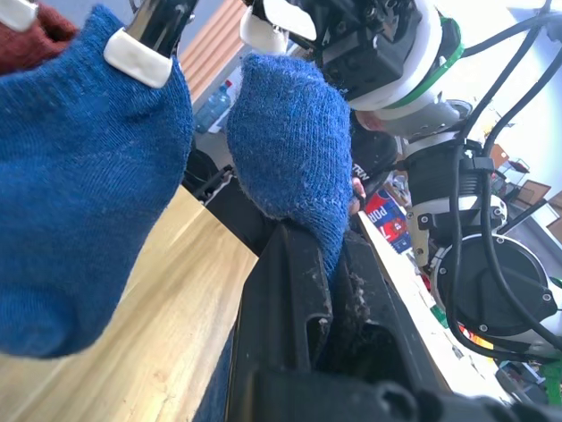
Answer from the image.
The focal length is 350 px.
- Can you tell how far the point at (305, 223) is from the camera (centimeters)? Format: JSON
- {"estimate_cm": 7.8}
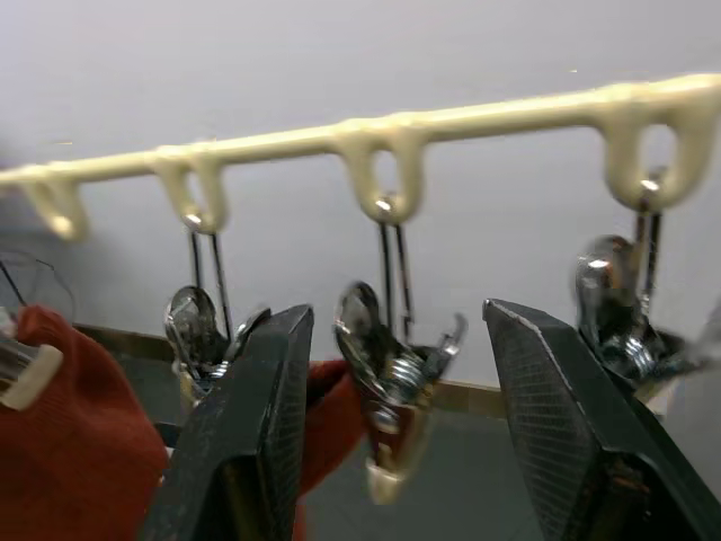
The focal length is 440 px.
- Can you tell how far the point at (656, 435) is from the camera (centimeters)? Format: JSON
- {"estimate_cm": 6.2}
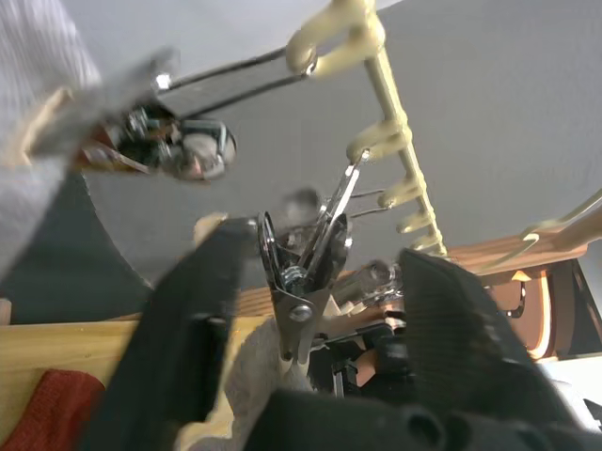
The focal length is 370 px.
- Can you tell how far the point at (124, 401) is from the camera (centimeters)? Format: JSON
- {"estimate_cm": 5.2}
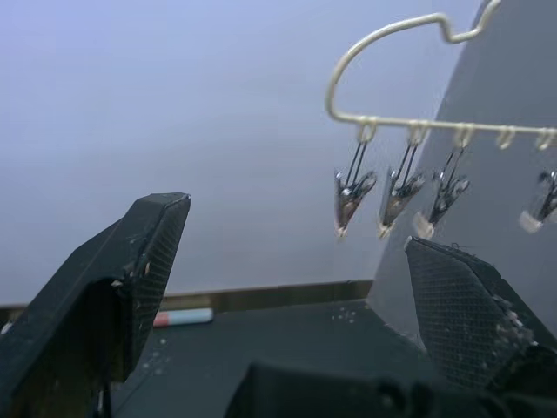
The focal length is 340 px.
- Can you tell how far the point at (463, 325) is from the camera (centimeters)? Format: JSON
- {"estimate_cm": 7.7}
